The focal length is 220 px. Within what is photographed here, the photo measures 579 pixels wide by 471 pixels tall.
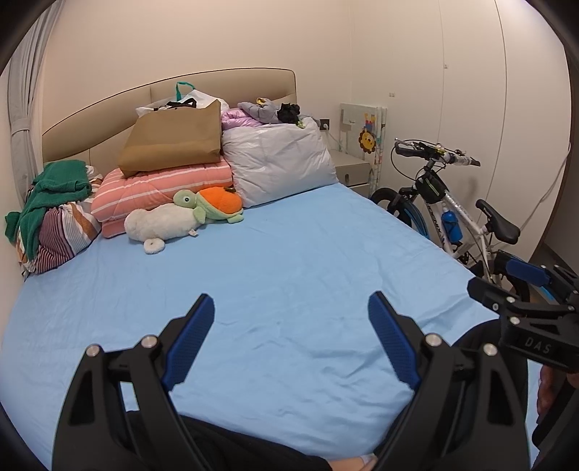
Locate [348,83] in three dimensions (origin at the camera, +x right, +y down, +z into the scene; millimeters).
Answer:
(450, -1217, 1413)

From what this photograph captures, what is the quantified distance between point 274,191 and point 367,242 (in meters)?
0.412

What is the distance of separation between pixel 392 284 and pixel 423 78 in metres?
1.262

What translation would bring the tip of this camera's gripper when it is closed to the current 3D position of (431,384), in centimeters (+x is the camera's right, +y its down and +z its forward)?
(4.7, 1.4, -8.0)

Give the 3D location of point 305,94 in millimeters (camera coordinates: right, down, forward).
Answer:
(100, -1007, 1335)

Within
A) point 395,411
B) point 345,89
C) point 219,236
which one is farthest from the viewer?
point 345,89

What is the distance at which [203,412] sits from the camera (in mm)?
269

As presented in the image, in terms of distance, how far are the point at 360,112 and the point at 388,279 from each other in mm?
1329

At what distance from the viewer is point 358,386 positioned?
1.044ft

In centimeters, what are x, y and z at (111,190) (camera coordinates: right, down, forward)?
(-69.2, -18.2, 63.4)

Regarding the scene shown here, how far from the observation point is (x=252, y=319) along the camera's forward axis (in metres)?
0.448

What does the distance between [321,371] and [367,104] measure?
1697mm

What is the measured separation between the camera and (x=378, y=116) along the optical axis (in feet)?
4.189

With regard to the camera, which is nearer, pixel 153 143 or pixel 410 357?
pixel 410 357

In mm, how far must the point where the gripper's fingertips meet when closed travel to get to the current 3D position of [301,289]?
399

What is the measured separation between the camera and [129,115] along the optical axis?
0.844 m

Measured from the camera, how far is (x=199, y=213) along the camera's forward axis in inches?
28.23

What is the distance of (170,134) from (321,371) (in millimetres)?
918

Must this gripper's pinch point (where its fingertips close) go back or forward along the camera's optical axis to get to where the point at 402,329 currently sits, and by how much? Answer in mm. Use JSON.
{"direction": "back", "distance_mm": 50}

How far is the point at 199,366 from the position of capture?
1.133 feet

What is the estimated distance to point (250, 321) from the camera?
44.2cm

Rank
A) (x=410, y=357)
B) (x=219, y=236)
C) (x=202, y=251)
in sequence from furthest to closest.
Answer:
1. (x=219, y=236)
2. (x=202, y=251)
3. (x=410, y=357)

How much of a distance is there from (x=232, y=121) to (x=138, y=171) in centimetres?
44.7

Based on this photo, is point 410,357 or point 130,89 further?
point 130,89

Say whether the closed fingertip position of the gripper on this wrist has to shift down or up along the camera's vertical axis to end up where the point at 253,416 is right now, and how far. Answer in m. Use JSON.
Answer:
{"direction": "down", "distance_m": 0.259}

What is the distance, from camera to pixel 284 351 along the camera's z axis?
38.6cm
